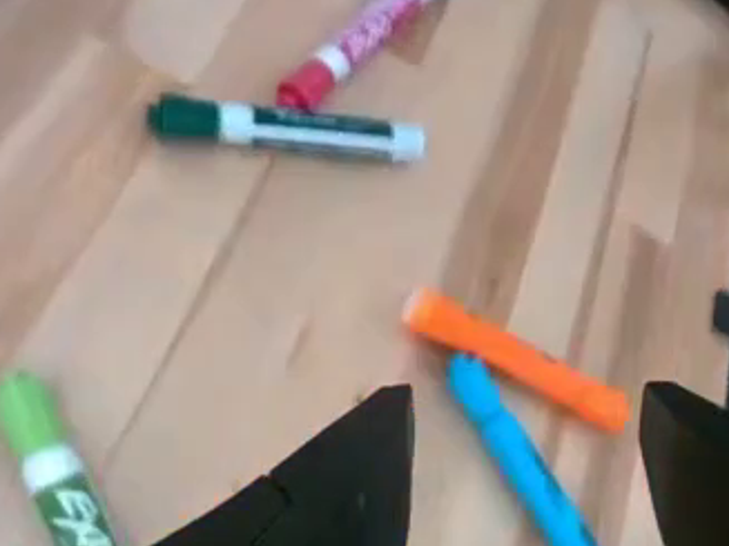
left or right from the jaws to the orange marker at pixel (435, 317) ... Left.
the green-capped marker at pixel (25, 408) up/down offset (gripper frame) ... Down 6 centimetres.
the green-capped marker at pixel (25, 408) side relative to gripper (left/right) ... Left.
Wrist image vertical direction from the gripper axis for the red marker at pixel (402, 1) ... Up.
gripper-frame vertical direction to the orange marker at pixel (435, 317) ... Down.
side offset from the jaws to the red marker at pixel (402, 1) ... Left 4 centimetres.
